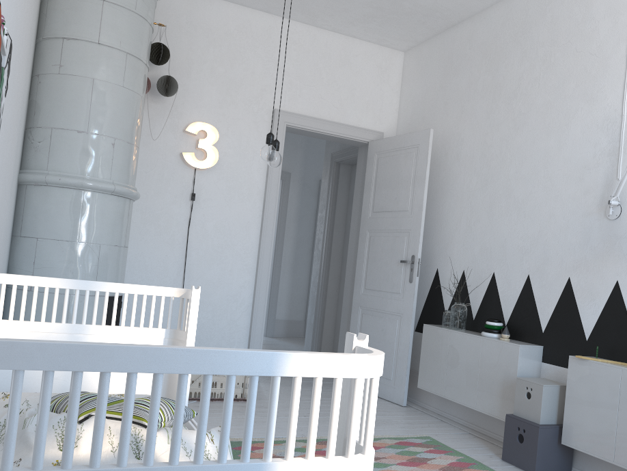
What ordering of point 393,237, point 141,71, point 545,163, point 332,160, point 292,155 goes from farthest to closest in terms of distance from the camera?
point 292,155
point 332,160
point 393,237
point 141,71
point 545,163

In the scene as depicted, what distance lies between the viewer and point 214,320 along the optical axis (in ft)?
15.3

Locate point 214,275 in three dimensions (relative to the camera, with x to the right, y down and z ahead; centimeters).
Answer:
(-76, 31, 468)

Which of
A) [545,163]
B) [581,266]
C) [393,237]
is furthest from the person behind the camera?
[393,237]

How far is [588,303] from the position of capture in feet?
10.6

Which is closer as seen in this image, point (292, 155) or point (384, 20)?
point (384, 20)

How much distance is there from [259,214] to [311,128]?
825 mm

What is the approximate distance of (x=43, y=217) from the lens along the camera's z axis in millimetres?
3626

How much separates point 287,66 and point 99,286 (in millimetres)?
3337

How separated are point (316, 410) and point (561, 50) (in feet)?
11.4

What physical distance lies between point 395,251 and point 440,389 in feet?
3.74

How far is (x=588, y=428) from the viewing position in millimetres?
2938

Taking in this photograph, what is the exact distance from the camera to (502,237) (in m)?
3.93

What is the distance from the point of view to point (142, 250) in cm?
447

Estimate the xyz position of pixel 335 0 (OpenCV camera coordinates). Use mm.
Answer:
(160, -1737, 4519)

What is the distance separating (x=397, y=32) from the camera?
4976 millimetres

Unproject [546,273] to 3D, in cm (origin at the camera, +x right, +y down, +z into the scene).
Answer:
(137, 23, 354)

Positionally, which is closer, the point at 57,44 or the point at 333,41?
the point at 57,44

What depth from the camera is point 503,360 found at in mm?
3530

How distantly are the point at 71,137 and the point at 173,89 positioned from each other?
0.90 m

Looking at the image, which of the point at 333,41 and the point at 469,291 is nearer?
the point at 469,291

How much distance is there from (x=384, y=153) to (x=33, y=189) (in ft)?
8.67

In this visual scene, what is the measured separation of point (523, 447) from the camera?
3.15 meters
